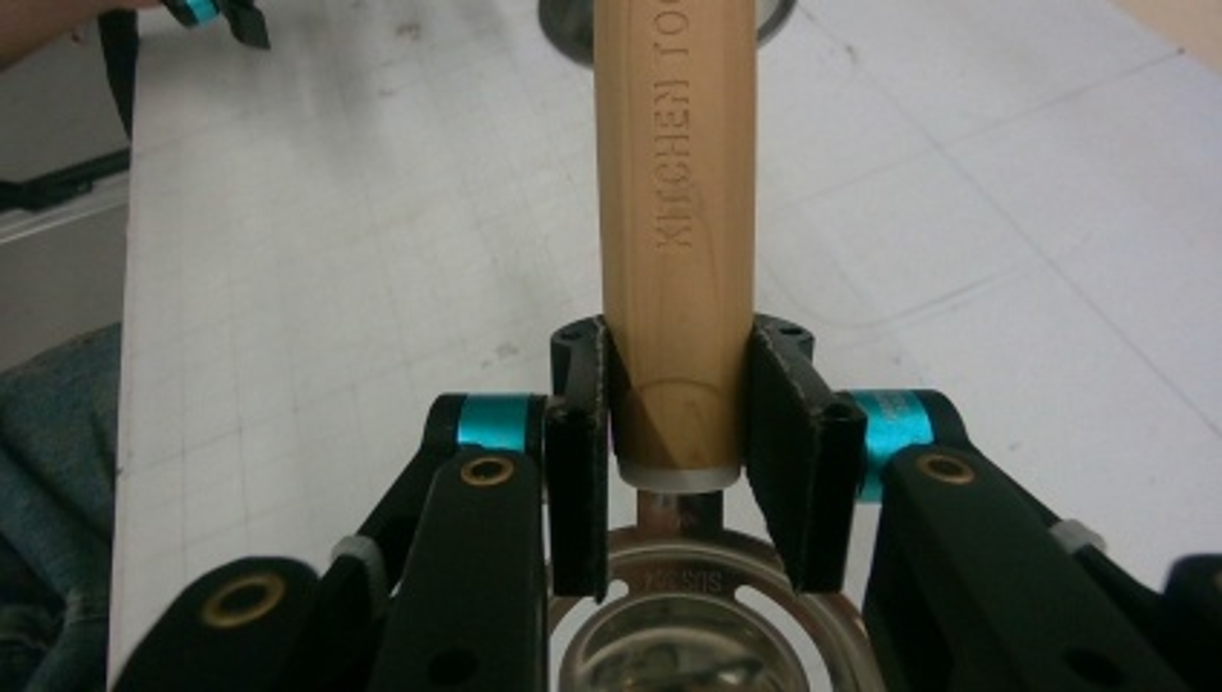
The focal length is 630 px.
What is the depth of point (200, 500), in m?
0.234
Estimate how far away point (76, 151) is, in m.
1.408
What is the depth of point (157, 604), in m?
0.215
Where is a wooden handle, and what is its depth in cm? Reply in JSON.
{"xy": [672, 44], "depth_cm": 9.1}
